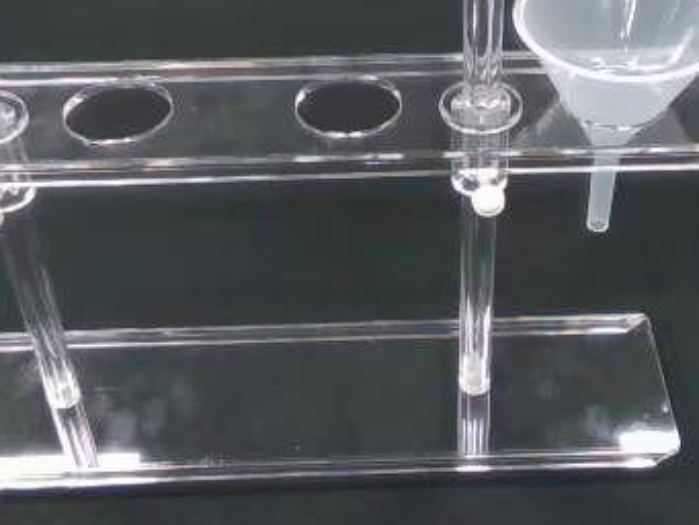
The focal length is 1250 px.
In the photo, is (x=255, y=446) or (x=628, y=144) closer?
(x=628, y=144)

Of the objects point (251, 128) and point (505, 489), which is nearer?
point (251, 128)

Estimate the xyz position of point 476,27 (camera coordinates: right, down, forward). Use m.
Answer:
(0.050, -0.093, 0.492)

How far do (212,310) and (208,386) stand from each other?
57 millimetres

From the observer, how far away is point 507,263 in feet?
2.358

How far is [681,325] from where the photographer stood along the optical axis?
67.7 cm

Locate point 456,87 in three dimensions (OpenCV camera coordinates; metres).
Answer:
(0.045, -0.075, 0.527)

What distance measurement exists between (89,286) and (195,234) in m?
0.069

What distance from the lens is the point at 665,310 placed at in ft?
2.248

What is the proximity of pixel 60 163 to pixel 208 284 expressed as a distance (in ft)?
0.718

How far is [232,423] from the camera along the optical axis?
638 mm

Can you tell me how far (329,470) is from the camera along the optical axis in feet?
2.019

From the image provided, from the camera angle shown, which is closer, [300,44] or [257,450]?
[257,450]

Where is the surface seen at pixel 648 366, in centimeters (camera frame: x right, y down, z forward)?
(15.7, 5.4, 65.2)

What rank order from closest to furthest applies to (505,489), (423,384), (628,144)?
(628,144) < (505,489) < (423,384)

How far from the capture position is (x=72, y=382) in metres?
0.636

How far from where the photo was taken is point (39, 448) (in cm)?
63.4

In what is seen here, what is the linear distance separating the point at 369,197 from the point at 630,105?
30.3 cm

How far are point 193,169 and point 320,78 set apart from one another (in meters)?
0.077

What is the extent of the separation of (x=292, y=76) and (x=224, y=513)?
0.210 m

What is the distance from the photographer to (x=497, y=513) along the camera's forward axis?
0.592 metres

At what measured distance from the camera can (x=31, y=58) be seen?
2.939 feet

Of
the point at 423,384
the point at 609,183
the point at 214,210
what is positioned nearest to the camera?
the point at 609,183
